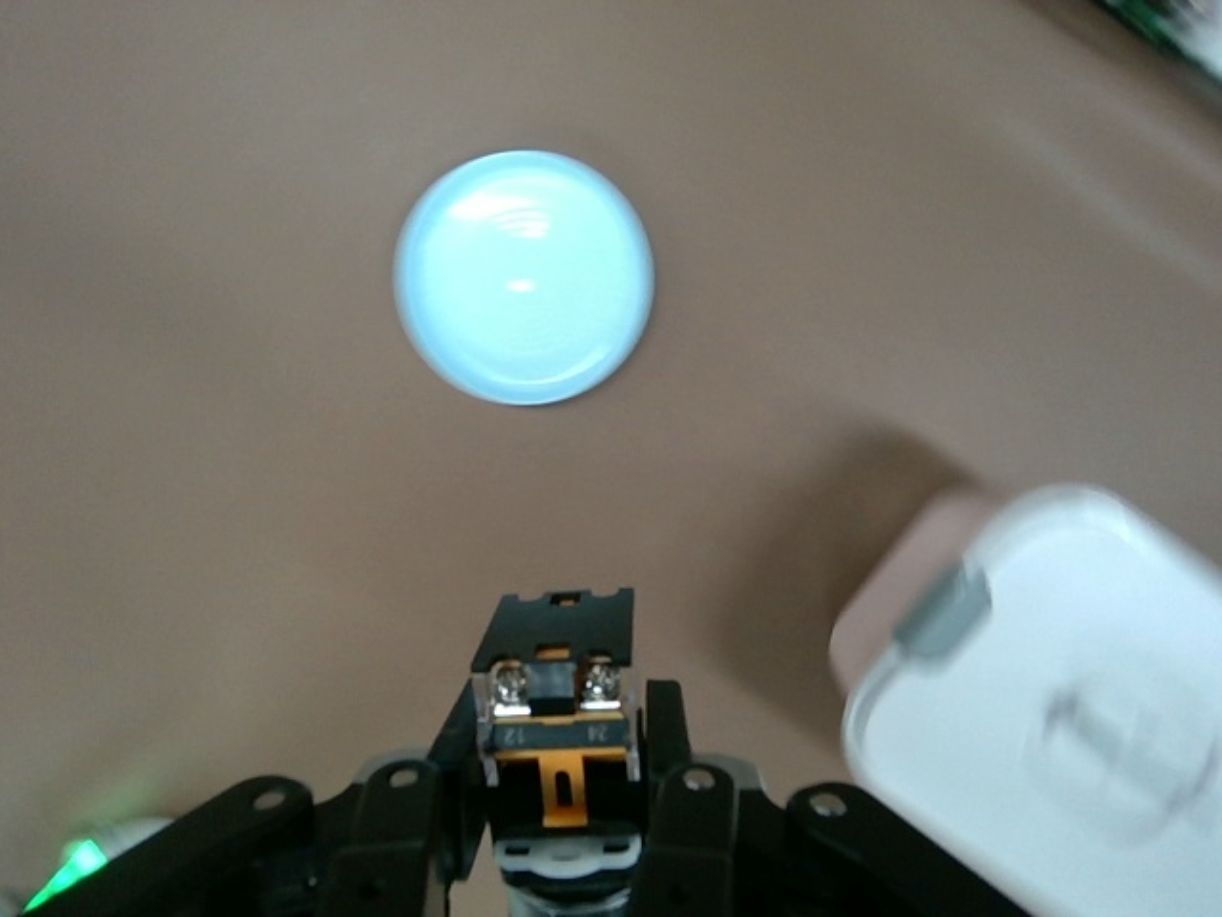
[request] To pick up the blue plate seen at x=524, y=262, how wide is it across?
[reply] 19.7 cm
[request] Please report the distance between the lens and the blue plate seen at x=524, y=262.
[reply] 56.5 cm
